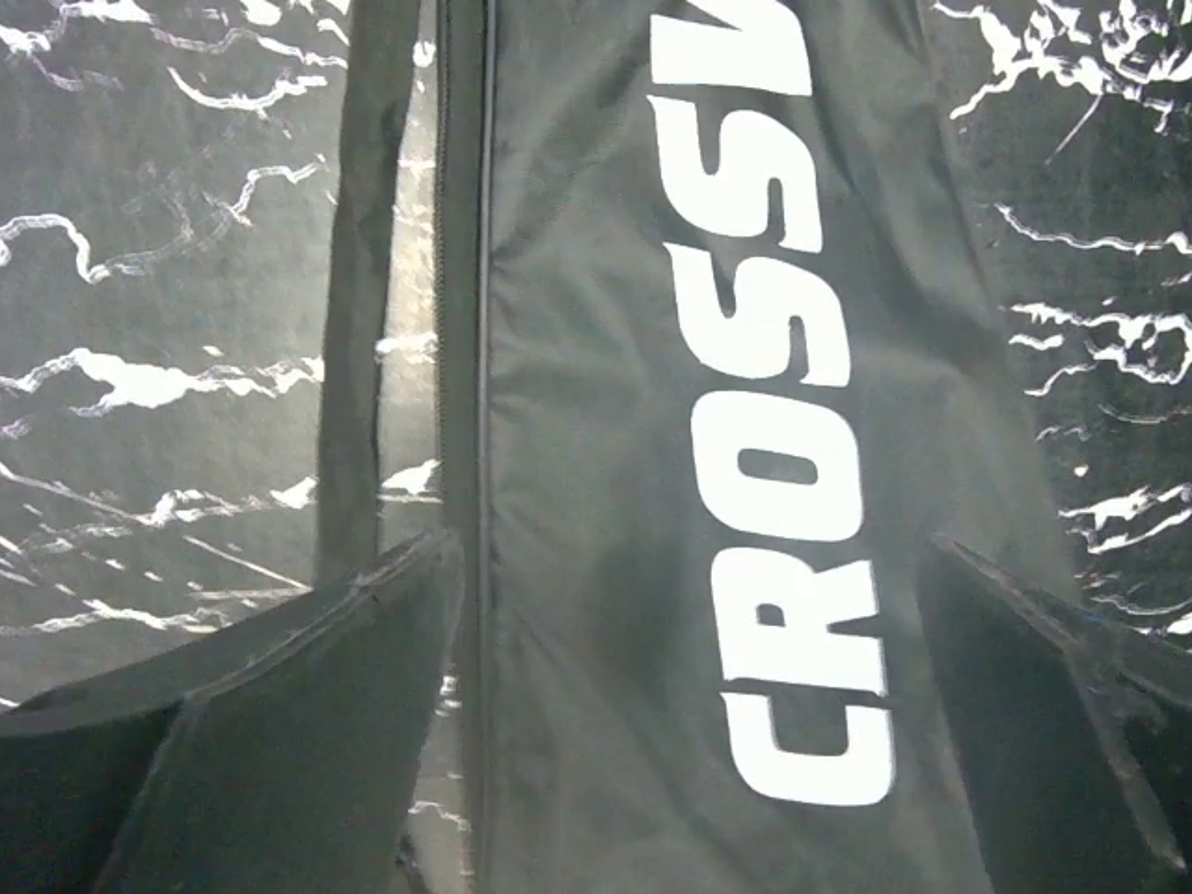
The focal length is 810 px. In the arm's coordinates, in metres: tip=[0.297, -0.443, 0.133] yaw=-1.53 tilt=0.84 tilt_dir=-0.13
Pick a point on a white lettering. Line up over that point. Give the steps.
White lettering: pixel (721, 200)
Spot straight below the gripper: (629, 493)
Gap right in the image ≈ 0.029 m
Gap up in the image ≈ 0.093 m
Image right, in the arm's axes = (cos(yaw), sin(yaw)) = (cos(-1.53), sin(-1.53)) = (0.041, -0.999)
Image up, in the arm's axes = (-sin(yaw), cos(yaw)) = (0.999, 0.041)
Move = gap right · image right + gap up · image up = 0.029 · (0.041, -0.999) + 0.093 · (0.999, 0.041) = (0.094, -0.025) m
Goal = tip + move = (0.297, -0.443) + (0.094, -0.025) = (0.391, -0.468) m
Length of the move = √(0.094² + (-0.025)²) = 0.097 m
Lined up to begin with (within 0.02 m)? 0.097 ≥ 0.02, so no
